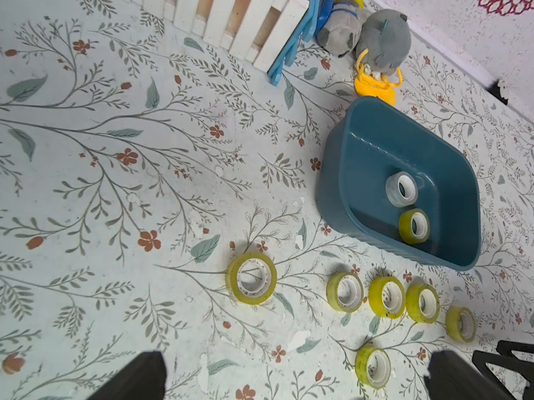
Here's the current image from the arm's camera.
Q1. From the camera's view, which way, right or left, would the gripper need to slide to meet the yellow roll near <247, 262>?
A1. Left.

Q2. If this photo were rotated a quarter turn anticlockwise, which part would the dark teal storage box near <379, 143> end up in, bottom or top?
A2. Top.

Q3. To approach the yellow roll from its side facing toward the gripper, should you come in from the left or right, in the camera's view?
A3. Right.

